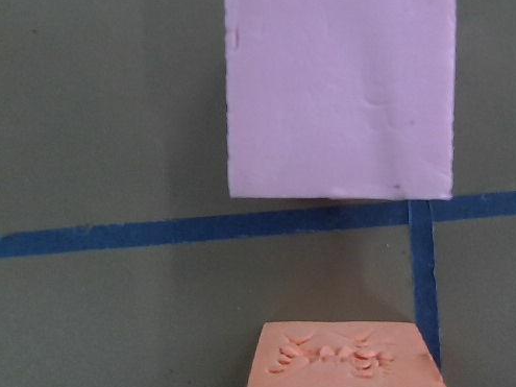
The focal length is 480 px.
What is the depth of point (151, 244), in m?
0.189
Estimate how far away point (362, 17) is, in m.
0.130
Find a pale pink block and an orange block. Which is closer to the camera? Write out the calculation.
Pale pink block: pixel (342, 61), depth ≈ 13.1 cm
Orange block: pixel (312, 366), depth ≈ 15.7 cm
Comparison: 13.1 < 15.7
Answer: pale pink block
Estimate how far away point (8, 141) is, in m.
0.184
